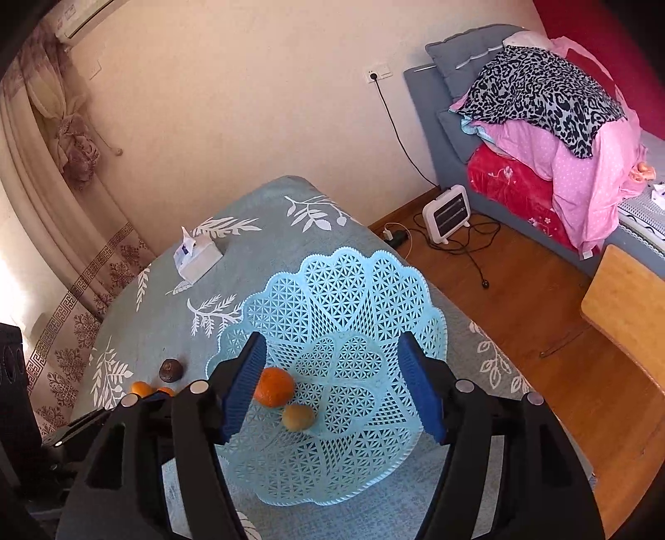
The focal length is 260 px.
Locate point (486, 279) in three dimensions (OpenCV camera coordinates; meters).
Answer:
(0.727, 0.034, 1.033)

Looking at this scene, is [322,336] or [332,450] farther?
[322,336]

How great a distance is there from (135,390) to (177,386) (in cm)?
7.9

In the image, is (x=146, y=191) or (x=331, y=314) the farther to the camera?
(x=146, y=191)

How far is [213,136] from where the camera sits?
40.15 inches

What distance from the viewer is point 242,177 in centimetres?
117.2

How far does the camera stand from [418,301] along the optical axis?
179 mm

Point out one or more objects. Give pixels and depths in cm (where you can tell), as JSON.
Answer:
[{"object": "heater", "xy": [447, 212], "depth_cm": 123.5}, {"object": "wooden stool", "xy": [628, 308]}, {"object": "light blue lattice basket", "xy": [353, 291], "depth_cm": 24.3}, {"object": "small yellow-green fruit", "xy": [298, 416], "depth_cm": 18.1}, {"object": "tissue box", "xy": [195, 254], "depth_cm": 45.9}]

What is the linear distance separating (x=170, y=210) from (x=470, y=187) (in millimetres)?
1644

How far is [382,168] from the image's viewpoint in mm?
1396

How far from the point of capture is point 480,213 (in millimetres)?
1310

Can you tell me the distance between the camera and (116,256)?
779mm

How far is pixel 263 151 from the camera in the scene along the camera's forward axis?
114.3cm

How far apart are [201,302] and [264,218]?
0.23 metres

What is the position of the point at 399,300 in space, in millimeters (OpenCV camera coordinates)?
(56, 23, 203)

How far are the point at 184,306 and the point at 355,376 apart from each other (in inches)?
14.65

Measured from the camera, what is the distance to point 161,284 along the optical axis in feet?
1.80

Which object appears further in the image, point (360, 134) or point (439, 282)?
point (360, 134)
